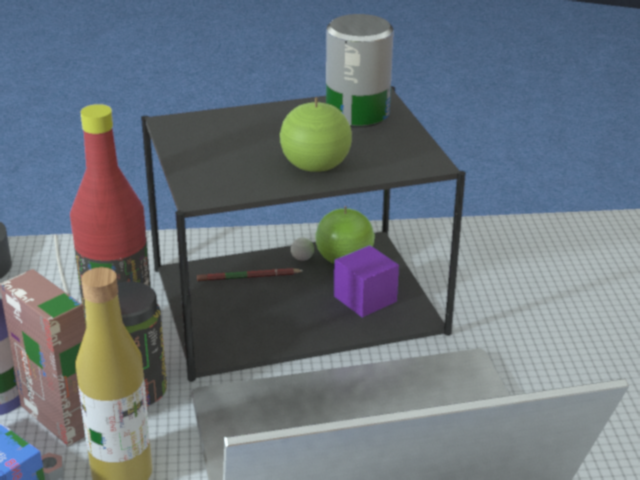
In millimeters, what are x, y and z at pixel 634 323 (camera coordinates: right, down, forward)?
(369, 98, 1318)

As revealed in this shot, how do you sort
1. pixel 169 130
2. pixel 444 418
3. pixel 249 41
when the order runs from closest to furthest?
pixel 444 418, pixel 169 130, pixel 249 41

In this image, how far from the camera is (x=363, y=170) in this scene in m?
1.188

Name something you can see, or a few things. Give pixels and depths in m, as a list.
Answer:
- nut (55, 465): 1.093 m
- laptop (403, 439): 0.906 m

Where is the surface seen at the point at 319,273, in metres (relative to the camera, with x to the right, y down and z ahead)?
(-0.001, 0.041, 1.389)

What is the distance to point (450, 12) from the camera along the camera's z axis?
14.088ft

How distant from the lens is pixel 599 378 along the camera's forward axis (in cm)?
123.3

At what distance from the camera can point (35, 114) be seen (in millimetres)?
3527

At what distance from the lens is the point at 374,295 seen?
1.308 m

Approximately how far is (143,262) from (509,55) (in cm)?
297.2

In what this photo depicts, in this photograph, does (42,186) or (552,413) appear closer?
(552,413)

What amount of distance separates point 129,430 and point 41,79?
2.896m

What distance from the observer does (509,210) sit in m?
3.052

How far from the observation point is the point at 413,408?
1170 millimetres

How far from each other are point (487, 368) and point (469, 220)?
1.084 ft

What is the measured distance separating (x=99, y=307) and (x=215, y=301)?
36.1 cm

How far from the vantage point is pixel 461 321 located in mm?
1319

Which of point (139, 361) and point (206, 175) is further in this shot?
point (206, 175)
